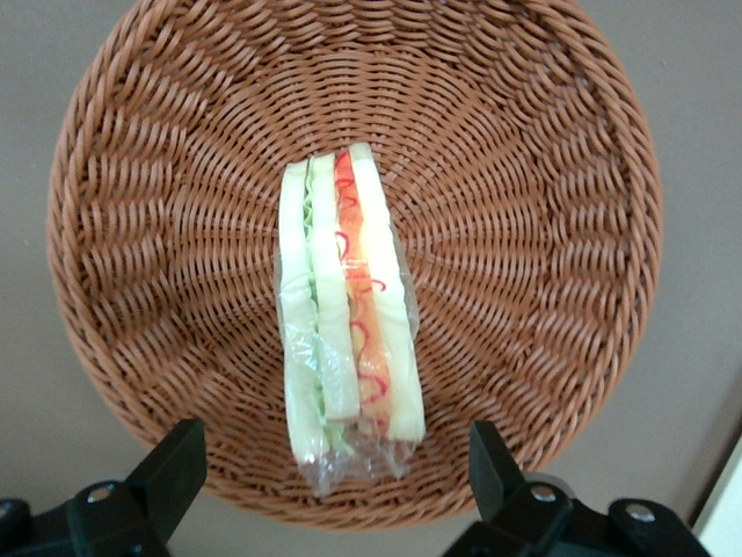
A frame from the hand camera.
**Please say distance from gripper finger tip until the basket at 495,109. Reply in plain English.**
The gap from the gripper tips to the basket at 495,109 is around 7.5 inches.

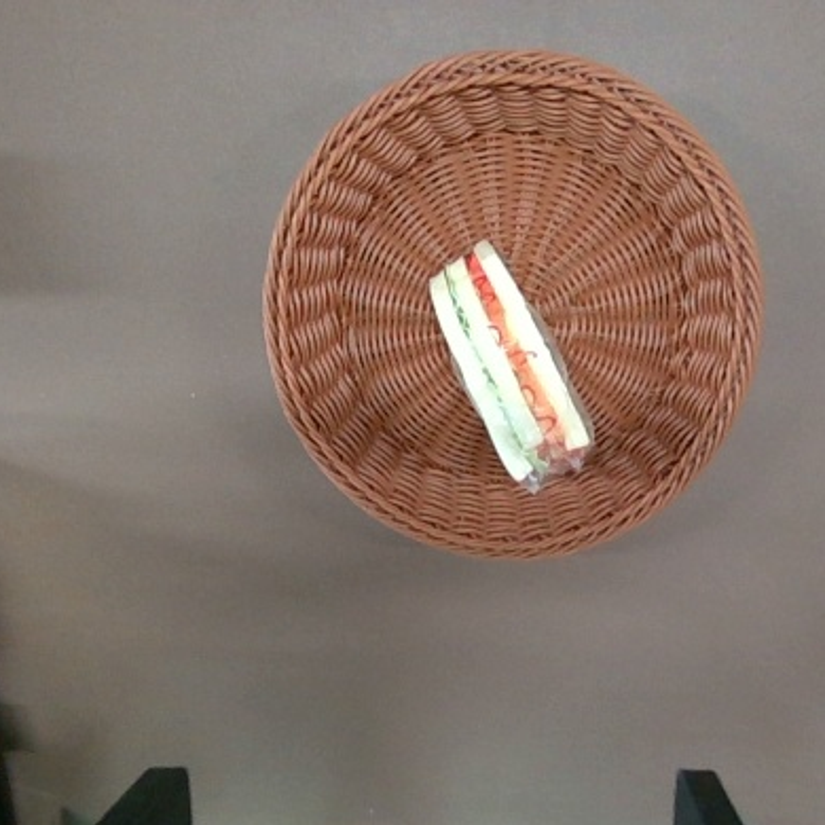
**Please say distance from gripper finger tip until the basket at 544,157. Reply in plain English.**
The gap from the gripper tips to the basket at 544,157 is around 16.6 inches.

